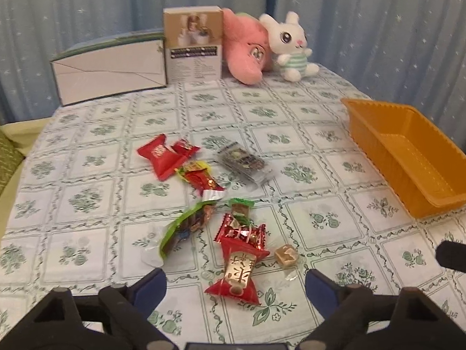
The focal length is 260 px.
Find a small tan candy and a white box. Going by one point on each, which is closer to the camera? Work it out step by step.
Small tan candy: at (287, 255), depth ≈ 26.1 cm
White box: at (108, 74), depth ≈ 48.3 cm
Depths: 26.1 < 48.3
Closer to the camera: small tan candy
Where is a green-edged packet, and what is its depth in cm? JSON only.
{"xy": [185, 230], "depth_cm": 26.6}
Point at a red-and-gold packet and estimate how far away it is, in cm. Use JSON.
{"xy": [236, 272], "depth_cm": 22.8}
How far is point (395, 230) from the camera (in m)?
0.304
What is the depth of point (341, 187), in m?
0.351
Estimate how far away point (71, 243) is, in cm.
26.5
